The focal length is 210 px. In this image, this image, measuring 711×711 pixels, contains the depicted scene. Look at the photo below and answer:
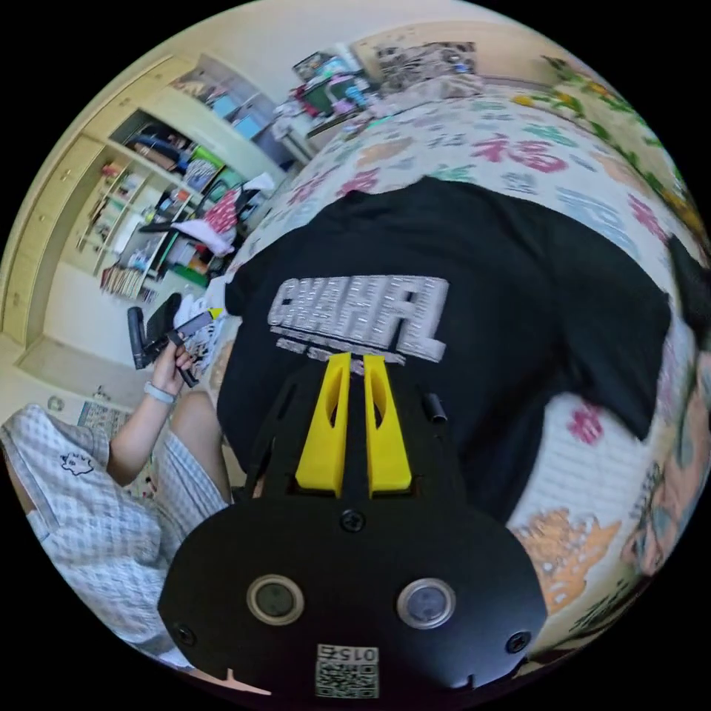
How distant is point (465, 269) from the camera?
0.214 m

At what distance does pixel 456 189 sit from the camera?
23.6cm

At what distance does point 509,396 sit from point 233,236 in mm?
1408

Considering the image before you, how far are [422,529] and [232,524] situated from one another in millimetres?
51

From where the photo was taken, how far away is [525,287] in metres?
0.172

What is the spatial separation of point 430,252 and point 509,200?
156mm

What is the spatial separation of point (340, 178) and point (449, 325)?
1.847 feet

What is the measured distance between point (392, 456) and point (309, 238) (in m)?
0.467

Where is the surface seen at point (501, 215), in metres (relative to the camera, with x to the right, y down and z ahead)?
(0.191, -0.195, 0.197)

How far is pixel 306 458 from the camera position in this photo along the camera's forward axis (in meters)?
0.065

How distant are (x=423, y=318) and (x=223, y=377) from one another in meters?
0.459

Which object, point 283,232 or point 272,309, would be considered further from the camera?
point 283,232

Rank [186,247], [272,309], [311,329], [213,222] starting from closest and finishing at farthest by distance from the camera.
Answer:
[311,329], [272,309], [213,222], [186,247]

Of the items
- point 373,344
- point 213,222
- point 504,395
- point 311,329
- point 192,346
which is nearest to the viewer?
point 504,395

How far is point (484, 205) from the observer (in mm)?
210

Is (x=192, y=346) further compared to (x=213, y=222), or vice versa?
(x=213, y=222)

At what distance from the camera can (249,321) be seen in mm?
439

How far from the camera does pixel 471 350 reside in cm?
19.5

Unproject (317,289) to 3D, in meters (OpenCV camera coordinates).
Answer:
(-0.070, -0.125, 0.343)

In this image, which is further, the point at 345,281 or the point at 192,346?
the point at 192,346

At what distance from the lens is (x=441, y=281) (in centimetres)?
22.8

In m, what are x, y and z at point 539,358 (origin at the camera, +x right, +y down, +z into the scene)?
(0.174, -0.004, 0.155)

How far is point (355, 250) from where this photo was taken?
31.6 cm
